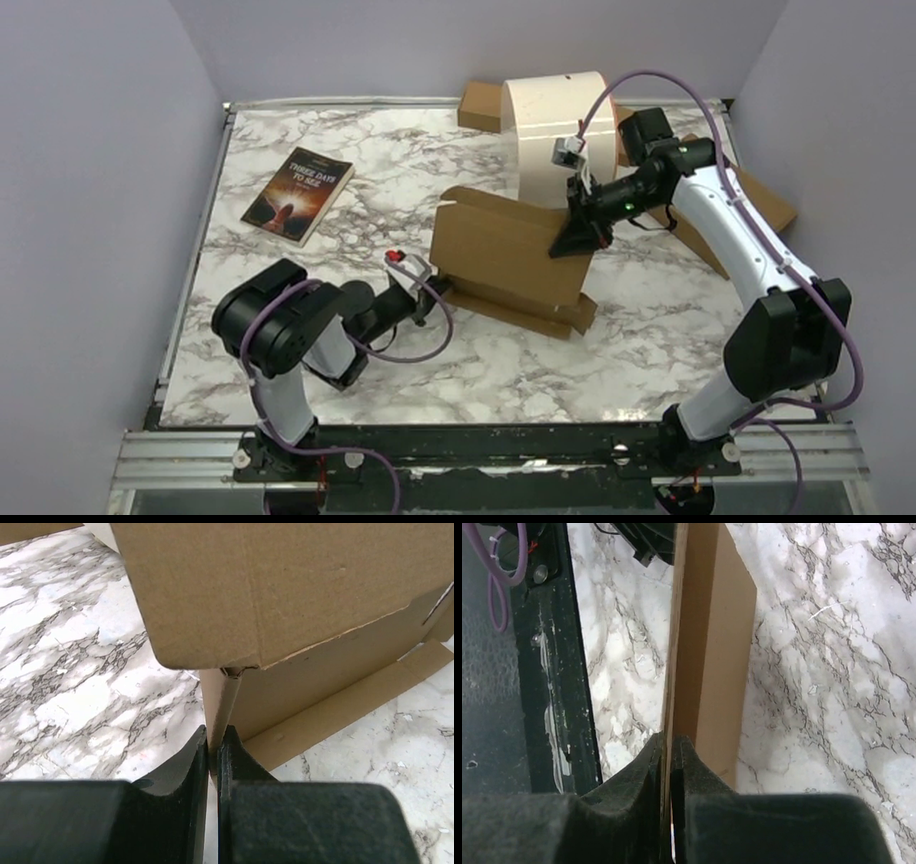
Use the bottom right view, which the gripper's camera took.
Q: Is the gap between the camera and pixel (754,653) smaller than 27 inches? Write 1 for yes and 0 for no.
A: 1
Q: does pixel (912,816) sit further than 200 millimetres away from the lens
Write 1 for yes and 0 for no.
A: 1
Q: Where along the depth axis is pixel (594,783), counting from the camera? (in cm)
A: Approx. 40.9 centimetres.
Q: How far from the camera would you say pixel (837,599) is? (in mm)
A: Approx. 314 millimetres.
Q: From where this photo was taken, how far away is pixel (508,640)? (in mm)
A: Approx. 506 millimetres.
